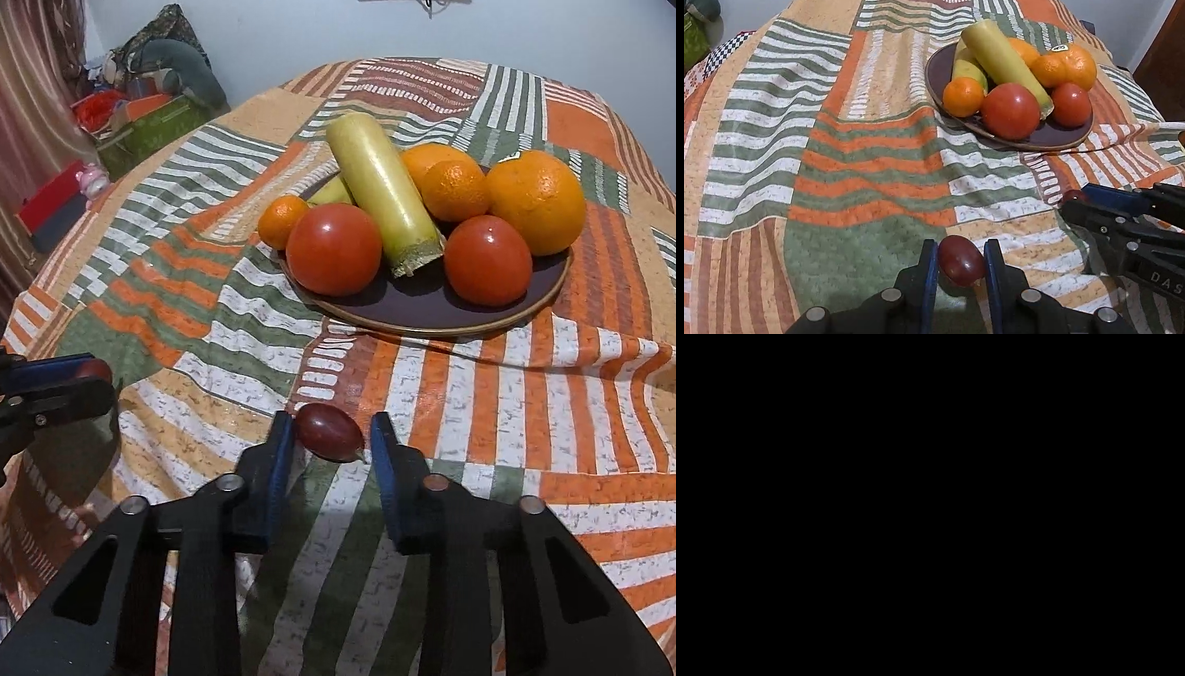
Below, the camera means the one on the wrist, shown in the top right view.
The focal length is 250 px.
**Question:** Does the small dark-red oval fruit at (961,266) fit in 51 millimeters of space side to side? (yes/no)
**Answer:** yes

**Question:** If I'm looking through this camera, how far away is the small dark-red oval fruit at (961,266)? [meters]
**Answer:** roughly 0.112 meters

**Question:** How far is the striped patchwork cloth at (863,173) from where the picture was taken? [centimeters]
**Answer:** roughly 18.1 centimeters

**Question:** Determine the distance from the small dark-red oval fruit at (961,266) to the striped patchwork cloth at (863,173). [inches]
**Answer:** roughly 4.3 inches

